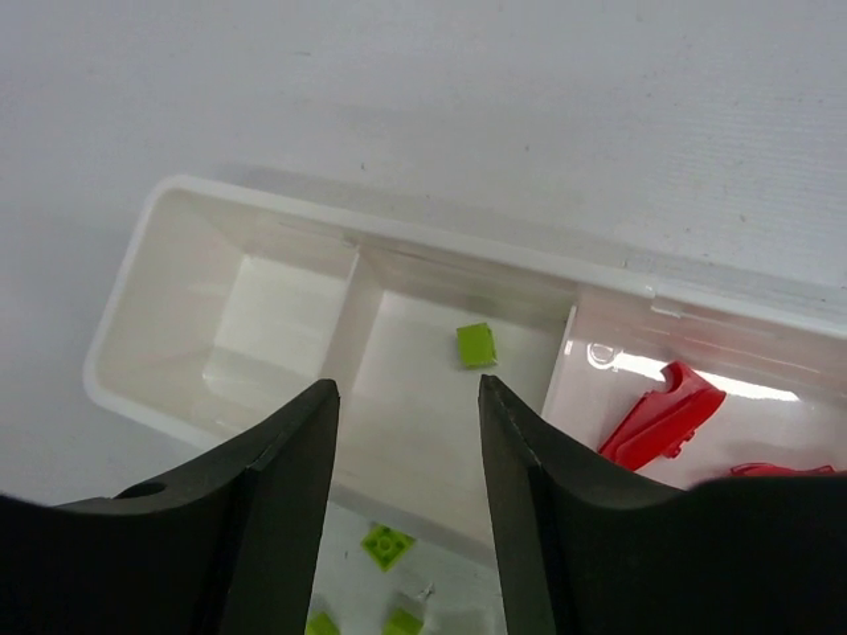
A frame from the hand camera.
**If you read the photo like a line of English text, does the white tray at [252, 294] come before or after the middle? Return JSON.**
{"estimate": "before"}

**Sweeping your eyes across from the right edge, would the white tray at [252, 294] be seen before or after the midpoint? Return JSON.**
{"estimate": "after"}

